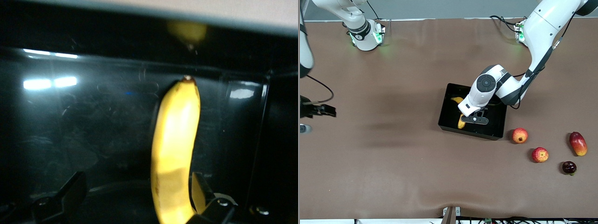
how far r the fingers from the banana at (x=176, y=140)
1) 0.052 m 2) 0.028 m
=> 1) 0.052 m
